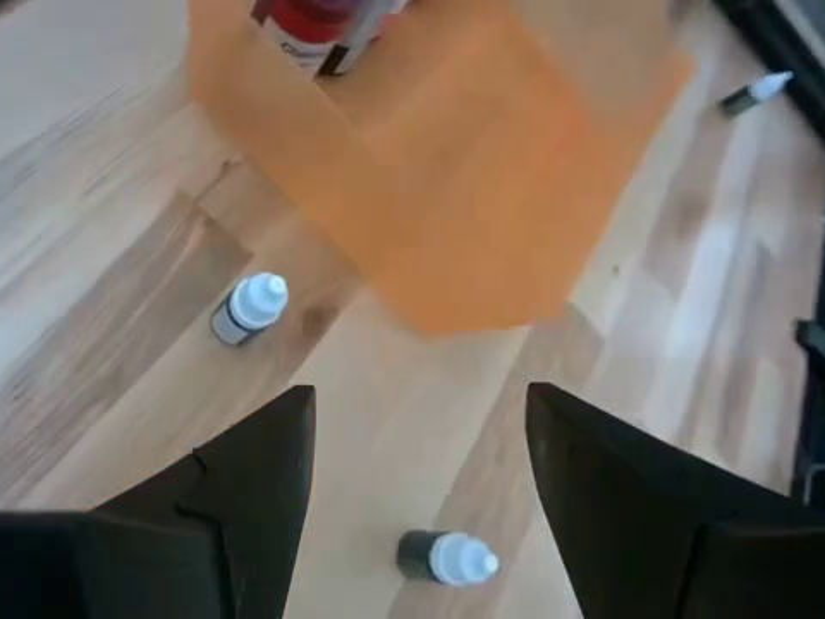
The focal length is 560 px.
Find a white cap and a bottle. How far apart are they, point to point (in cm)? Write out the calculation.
White cap: pixel (464, 564), depth ≈ 19.6 cm
Bottle: pixel (251, 308), depth ≈ 18.7 cm
Difference in the image plane ≈ 11.6 cm
Depth difference = 19.6 - 18.7 = 0.9 cm
Total distance = sqrt(difference in the image plane^2 + depth difference^2) = sqrt(11.6^2 + 0.9^2) = 11.6 cm
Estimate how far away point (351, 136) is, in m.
0.194
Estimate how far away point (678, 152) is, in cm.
43.2
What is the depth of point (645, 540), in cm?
6.6
